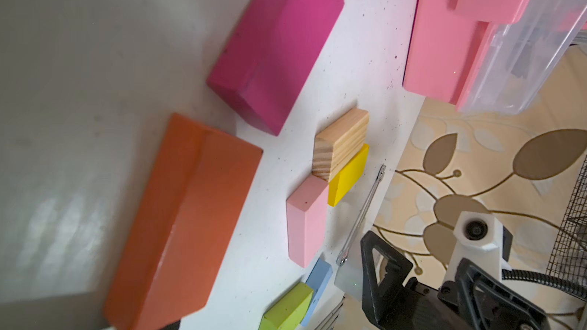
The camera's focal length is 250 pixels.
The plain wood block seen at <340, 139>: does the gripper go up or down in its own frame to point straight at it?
Go up.

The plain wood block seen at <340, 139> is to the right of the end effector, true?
yes

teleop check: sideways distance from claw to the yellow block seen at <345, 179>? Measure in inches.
I'd say 1.4 inches to the right.

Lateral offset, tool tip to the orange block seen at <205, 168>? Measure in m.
0.026 metres to the left.

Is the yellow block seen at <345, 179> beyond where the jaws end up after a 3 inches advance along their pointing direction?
yes

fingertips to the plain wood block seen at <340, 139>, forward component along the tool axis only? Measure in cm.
8.4 centimetres forward.

